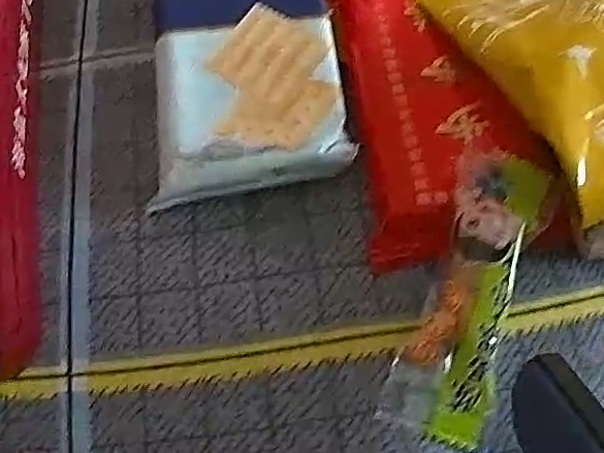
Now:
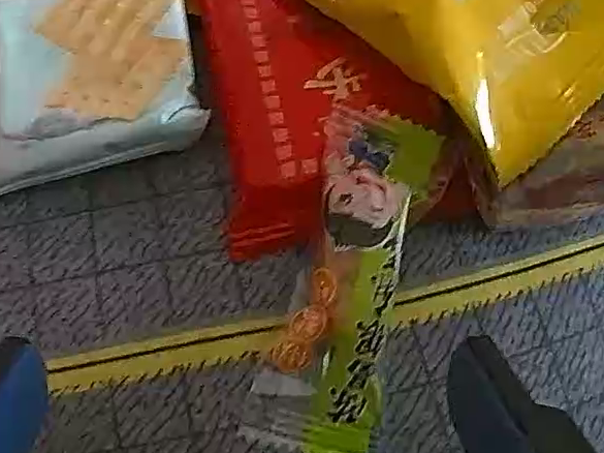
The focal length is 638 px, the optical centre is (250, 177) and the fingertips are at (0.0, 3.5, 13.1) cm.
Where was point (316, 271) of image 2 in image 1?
[446, 283]
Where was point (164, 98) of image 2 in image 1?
[321, 133]
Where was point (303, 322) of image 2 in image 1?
[434, 323]
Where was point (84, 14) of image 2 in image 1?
[250, 56]
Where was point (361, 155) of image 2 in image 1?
[486, 188]
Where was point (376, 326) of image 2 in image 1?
[493, 329]
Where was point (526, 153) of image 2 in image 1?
out of view
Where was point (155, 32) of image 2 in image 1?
[312, 76]
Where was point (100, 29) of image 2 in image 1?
[265, 70]
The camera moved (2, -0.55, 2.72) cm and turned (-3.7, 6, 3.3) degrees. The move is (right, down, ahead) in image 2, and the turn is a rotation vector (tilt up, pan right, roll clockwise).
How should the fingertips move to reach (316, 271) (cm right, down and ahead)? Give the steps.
Same point in image 1: (446, 283)
Lens distortion: too large to triangulate
Depth by eye ≈ 13.1 cm
Right of the camera = (x − centre x) × depth / focal length = (316 − 250) × 13.1 / 638 = 1.4 cm
Down from the camera = (y − centre y) × depth / focal length = (271 − 177) × 13.1 / 638 = 1.9 cm
From the fingertips = (right, down, depth) − fingertips = (1.4, 1.9, 13.1) − (0.0, 3.5, 13.1) = (1.4, -1.6, 0.0) cm
Between the fingers? maybe
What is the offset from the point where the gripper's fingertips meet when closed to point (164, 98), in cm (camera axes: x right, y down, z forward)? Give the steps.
Same point in image 1: (321, 133)
Lens distortion: small
With the camera's turn undone = (321, 133) rotated by (3.7, -6, -3.3) degrees = (250, 90)
Disparity in x = 250 − 164 = 86 px
Pixels from centre = 250 − 250 = 0 px
Depth = (focal length × move right − pixels from centre × move ahead) / disparity = (638 × 2 − 0 × 2.72) / 86 = (1276 − 0) / 86 = 1276 / 86 = 14.8 cm
Right of the camera = (x − centre x) × depth / focal length = (164 − 250) × 14.8 / 638 = -2.0 cm
Down from the camera = (y − centre y) × depth / focal length = (98 − 177) × 14.8 / 638 = -1.8 cm
From the fingertips = (right, down, depth) − fingertips = (-2.0, -1.8, 14.8) − (0.0, 3.5, 13.1) = (-2.0, -5.3, 1.7) cm
Between the fingers? no
